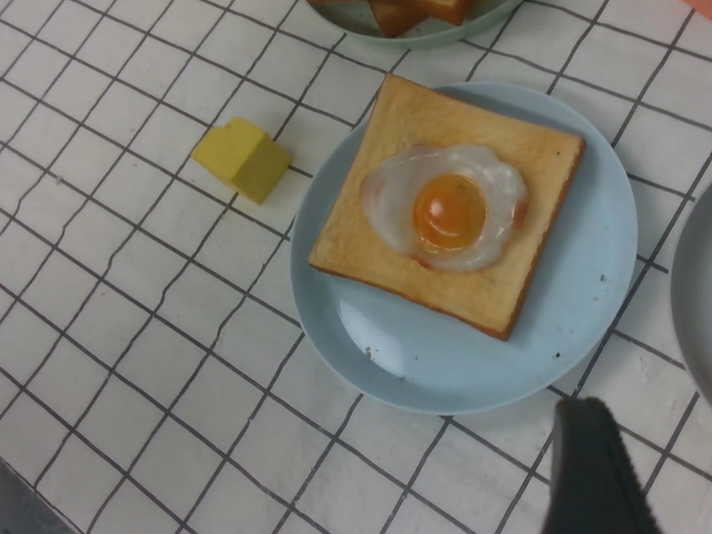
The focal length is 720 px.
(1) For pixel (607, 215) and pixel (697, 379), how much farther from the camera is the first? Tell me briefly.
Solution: Relative to the camera, pixel (607, 215) is deeper than pixel (697, 379) by 5.7 centimeters.
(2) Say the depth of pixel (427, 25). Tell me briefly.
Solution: In this image, the depth of pixel (427, 25) is roughly 45.9 centimeters.
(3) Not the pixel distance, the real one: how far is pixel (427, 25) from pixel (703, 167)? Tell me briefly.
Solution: Pixel (427, 25) and pixel (703, 167) are 19.3 centimeters apart.
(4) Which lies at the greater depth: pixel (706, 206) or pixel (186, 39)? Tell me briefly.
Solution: Comparing pixel (186, 39) and pixel (706, 206), the more distant object is pixel (186, 39).
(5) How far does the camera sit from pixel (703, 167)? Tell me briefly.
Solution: Pixel (703, 167) lies at roughly 36.5 centimeters from the camera.
